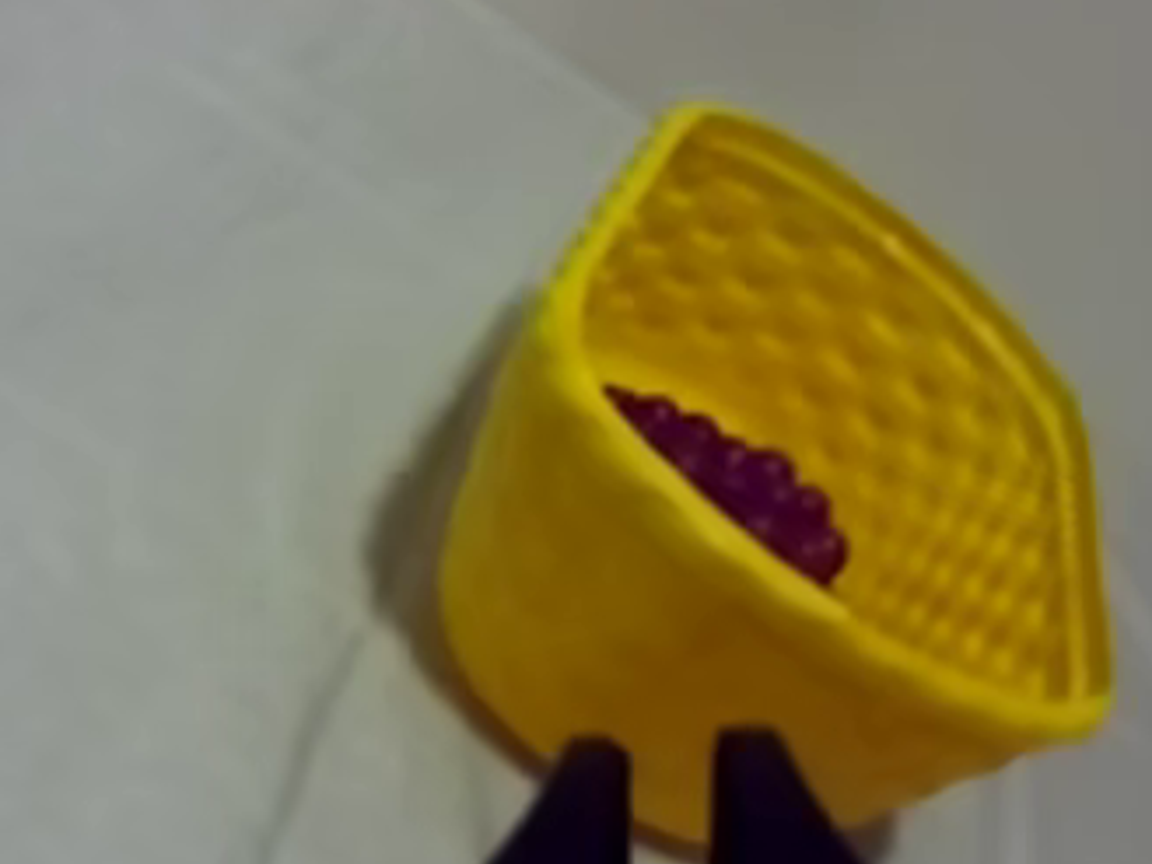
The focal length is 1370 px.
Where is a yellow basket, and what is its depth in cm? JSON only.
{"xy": [751, 295], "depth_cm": 48.3}
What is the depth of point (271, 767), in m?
0.30
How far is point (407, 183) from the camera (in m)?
0.49
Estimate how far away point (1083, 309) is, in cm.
69.4
